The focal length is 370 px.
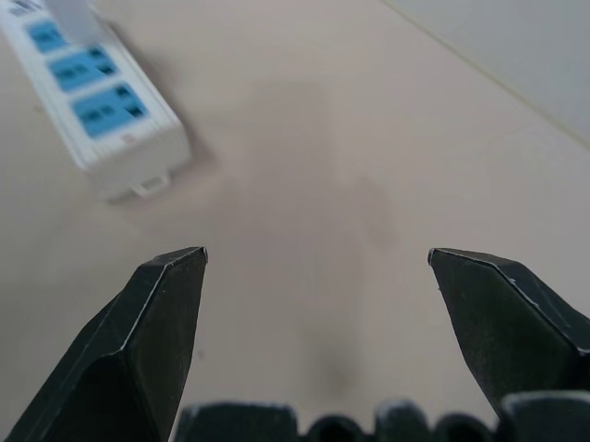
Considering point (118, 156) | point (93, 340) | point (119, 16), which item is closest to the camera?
point (93, 340)

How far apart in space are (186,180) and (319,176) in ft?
0.272

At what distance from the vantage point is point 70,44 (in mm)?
230

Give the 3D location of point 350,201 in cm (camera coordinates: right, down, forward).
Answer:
(3.4, -1.2, 22.7)

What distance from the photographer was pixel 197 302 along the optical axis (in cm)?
9.6

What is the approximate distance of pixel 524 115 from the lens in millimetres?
271

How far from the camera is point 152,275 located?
7.4cm

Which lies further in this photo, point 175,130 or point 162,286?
point 175,130

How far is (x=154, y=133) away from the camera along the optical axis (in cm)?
20.2

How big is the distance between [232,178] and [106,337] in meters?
0.175

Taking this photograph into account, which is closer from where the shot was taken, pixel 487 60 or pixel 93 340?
pixel 93 340

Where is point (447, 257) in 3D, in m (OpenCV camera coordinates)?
(0.041, 0.010, 0.098)

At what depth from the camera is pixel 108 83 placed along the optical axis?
21.6 cm

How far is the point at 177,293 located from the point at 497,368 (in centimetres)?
6.8

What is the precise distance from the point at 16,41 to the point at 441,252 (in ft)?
0.918

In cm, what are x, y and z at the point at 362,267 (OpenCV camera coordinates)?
(3.7, 2.6, 20.2)

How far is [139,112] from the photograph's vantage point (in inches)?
8.14

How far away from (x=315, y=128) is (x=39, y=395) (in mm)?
224

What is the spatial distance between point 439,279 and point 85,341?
86mm

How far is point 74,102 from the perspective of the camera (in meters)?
0.207

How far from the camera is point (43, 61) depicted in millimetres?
221

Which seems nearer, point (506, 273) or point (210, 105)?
point (506, 273)

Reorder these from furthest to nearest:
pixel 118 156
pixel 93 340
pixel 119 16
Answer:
pixel 119 16, pixel 118 156, pixel 93 340
